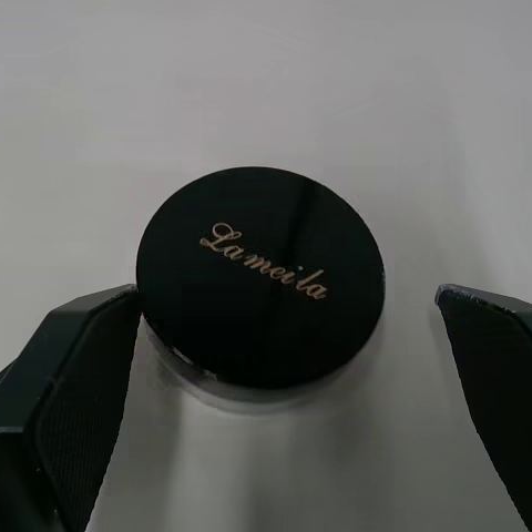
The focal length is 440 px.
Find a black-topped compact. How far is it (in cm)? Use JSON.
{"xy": [261, 282], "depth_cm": 8.9}
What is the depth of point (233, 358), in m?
0.083
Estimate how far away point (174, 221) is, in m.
0.095
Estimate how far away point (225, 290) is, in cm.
8.8
